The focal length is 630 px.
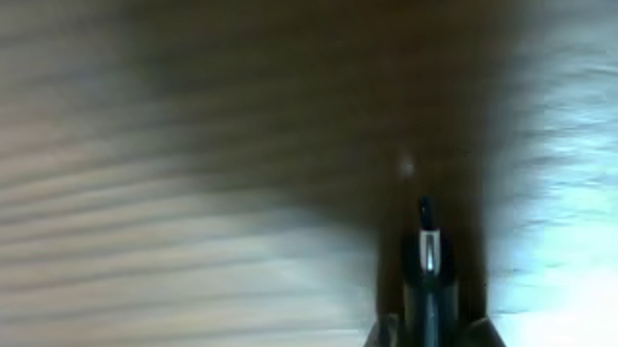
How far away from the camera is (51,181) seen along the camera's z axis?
85 mm

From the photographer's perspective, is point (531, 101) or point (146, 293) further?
point (146, 293)

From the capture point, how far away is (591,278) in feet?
0.267

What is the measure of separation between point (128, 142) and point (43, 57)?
0.013 metres

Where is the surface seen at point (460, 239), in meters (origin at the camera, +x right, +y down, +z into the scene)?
(0.020, 0.009, 0.080)

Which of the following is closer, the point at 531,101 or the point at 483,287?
the point at 531,101

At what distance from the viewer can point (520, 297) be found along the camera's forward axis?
0.281ft

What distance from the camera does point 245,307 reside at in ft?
0.314

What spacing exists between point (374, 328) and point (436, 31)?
5.1cm

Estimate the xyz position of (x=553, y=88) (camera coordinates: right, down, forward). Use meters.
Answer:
(0.026, -0.009, 0.064)

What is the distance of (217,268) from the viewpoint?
91mm

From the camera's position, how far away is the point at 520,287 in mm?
85

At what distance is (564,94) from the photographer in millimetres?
64

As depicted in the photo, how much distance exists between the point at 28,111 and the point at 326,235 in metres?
0.038

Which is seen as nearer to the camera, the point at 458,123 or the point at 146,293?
the point at 458,123

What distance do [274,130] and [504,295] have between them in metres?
0.040

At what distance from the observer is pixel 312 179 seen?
0.255ft

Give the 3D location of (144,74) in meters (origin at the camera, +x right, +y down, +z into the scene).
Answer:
(-0.017, -0.011, 0.072)

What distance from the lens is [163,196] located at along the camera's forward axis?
0.084 m

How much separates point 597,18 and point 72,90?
5.7 centimetres
